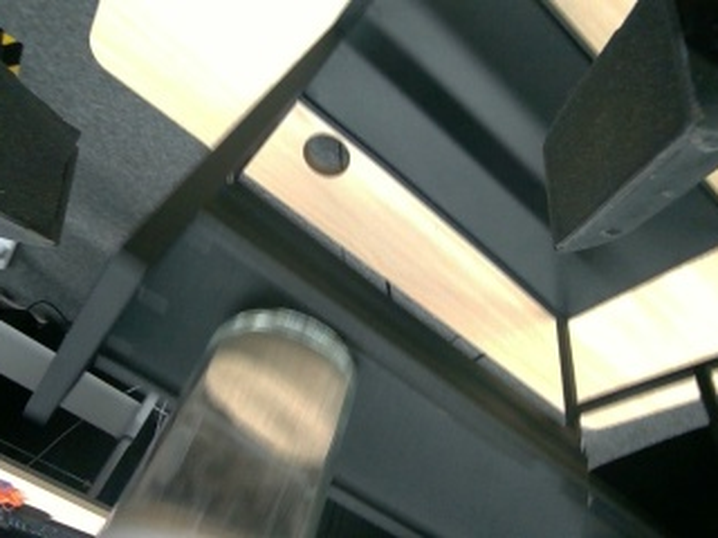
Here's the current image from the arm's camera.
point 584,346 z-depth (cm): 61.4
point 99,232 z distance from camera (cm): 171.7
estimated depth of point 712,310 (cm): 53.3
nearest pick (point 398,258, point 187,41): point 187,41
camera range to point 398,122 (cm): 47.4
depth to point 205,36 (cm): 46.6
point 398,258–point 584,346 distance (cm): 26.2
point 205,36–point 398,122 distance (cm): 20.2
